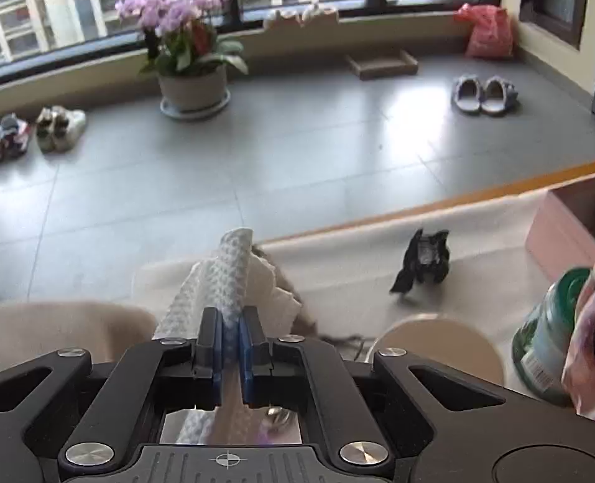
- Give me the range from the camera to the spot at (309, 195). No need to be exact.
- 1.3 m
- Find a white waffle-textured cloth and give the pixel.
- (219, 281)
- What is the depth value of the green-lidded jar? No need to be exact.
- 0.3 m
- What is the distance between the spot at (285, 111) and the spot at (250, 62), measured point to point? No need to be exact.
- 0.4 m
